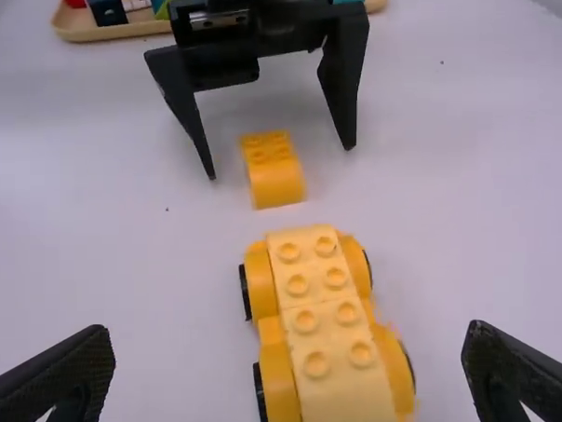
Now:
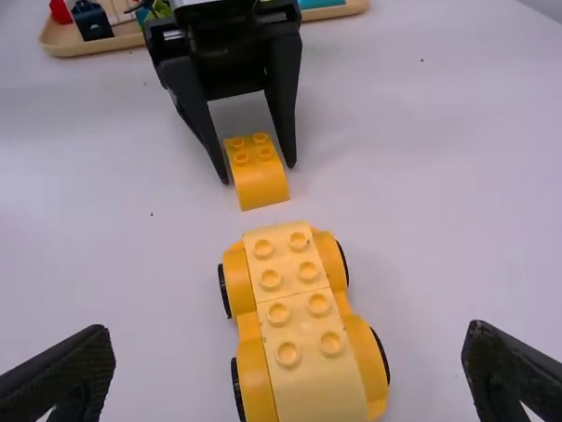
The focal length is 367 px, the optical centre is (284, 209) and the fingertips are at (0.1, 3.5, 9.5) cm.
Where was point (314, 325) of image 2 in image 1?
[343, 335]
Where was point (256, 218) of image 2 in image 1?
[273, 217]
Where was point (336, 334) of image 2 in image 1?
[366, 345]
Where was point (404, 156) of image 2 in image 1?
[422, 160]
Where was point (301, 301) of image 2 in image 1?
[329, 309]
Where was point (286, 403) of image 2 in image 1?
[313, 416]
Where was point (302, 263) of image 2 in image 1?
[330, 269]
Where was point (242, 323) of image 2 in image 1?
[263, 328]
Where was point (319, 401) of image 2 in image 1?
[348, 414]
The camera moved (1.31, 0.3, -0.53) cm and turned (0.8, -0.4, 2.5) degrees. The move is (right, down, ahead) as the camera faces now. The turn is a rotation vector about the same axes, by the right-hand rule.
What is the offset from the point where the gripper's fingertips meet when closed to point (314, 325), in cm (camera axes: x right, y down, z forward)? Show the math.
Match in image 1: (343, 335)
Lens distortion: small
With the camera's turn undone = (343, 335) rotated by (-0.8, 0.4, -2.5) degrees = (352, 338)
Shift in x = 352 - 314 = 38 px
Pixels from centre = 352 - 284 = 68 px
Depth = (focal length * move right - pixels from centre * move ahead) / shift = (367 * 1.31 - 68 * (-0.53)) / 38 = (480.77 - (-36.04)) / 38 = 516.81 / 38 = 13.6 cm
Right of the camera = (x - centre x) * depth / focal length = (314 - 284) * 13.6 / 367 = 1.1 cm
Down from the camera = (y - centre y) * depth / focal length = (325 - 209) * 13.6 / 367 = 4.3 cm
From the fingertips = (right, down, depth) - fingertips = (1.1, 4.3, 13.6) - (0.1, 3.5, 9.5) = (1.0, 0.8, 4.1) cm
Between the fingers? no
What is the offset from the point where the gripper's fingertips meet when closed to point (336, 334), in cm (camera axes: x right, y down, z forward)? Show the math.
Match in image 1: (366, 345)
Lens distortion: small
With the camera's turn undone = (366, 345) rotated by (-0.8, 0.4, -2.5) degrees = (375, 347)
Shift in x = 375 - 336 = 39 px
Pixels from centre = 375 - 284 = 91 px
Depth = (focal length * move right - pixels from centre * move ahead) / shift = (367 * 1.31 - 91 * (-0.53)) / 39 = (480.77 - (-48.23)) / 39 = 529 / 39 = 13.6 cm
Right of the camera = (x - centre x) * depth / focal length = (336 - 284) * 13.6 / 367 = 1.9 cm
Down from the camera = (y - centre y) * depth / focal length = (334 - 209) * 13.6 / 367 = 4.6 cm
From the fingertips = (right, down, depth) - fingertips = (1.9, 4.6, 13.6) - (0.1, 3.5, 9.5) = (1.8, 1.1, 4.1) cm
Between the fingers? no
